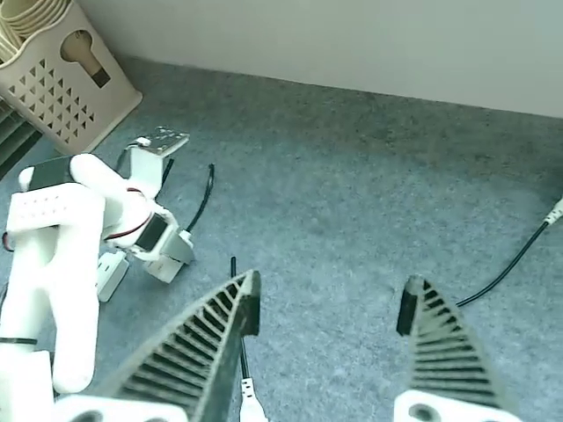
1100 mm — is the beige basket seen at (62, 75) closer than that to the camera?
Yes
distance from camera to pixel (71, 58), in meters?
0.494 m
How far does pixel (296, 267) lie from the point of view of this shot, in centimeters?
40.1 cm
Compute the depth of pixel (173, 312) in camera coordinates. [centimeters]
40.7 cm
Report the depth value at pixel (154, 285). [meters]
0.430 m
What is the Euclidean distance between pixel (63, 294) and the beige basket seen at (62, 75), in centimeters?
36.3 cm
